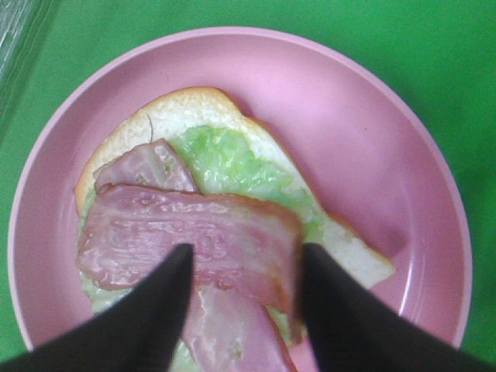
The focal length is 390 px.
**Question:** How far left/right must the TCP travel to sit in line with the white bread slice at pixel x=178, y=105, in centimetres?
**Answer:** Left by 3.1 cm

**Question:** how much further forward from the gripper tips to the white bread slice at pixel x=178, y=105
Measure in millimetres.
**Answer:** 78 mm

